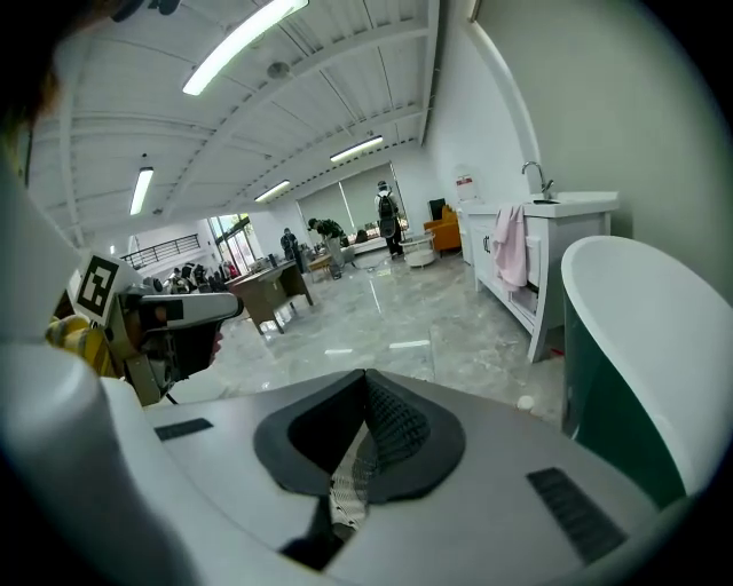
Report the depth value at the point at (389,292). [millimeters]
2189 millimeters

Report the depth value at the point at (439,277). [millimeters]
2140 millimeters

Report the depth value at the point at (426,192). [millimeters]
4426 millimeters

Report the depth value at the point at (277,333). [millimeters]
2060 millimeters

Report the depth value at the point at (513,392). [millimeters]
610 millimeters

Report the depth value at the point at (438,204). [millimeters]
4008 millimeters

